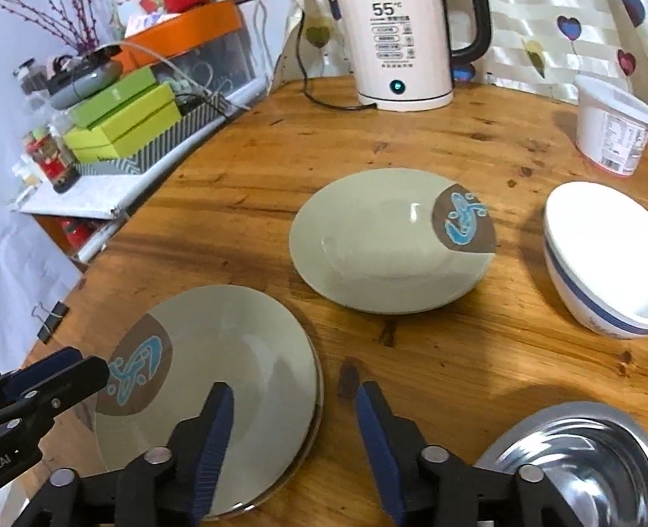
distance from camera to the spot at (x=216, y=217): 0.319 metres
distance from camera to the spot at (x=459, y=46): 0.401 metres
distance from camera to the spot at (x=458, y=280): 0.195 metres
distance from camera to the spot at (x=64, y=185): 0.545 metres
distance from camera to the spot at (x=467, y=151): 0.321 metres
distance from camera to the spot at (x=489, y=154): 0.314 metres
